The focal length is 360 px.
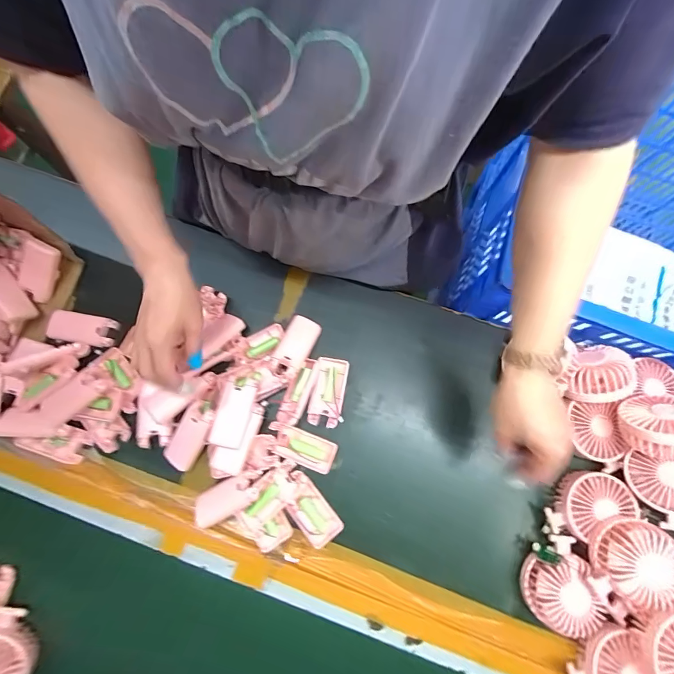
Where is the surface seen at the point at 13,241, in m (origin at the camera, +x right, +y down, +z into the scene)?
(-0.442, -0.130, 0.485)

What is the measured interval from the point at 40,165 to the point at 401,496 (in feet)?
4.835

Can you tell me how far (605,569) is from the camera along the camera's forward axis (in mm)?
410

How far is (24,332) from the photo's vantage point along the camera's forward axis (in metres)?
0.508

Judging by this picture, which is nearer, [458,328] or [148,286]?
[148,286]

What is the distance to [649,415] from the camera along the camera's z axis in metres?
0.422

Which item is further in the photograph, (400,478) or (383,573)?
(400,478)

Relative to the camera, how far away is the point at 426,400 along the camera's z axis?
1.936 ft

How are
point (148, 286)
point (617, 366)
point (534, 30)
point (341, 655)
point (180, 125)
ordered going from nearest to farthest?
point (534, 30), point (180, 125), point (148, 286), point (617, 366), point (341, 655)

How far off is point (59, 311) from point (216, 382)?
0.861ft

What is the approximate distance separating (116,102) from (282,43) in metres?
0.118

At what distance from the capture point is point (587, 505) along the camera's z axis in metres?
0.445

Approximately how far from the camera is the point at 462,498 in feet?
1.849

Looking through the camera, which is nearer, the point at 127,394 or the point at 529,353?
the point at 529,353

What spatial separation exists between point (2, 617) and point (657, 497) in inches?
30.80

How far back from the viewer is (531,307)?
334 millimetres

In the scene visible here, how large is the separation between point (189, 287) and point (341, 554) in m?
0.393

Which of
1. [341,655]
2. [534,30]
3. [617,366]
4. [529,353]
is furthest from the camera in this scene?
[341,655]

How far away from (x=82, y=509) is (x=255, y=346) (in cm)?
29.6

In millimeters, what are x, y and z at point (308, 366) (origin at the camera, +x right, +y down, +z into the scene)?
(-40, 42, 505)

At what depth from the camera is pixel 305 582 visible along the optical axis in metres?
0.447

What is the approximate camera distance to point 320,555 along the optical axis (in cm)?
46.7

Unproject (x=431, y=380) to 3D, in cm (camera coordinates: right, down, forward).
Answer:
(15.9, 7.3, 59.8)
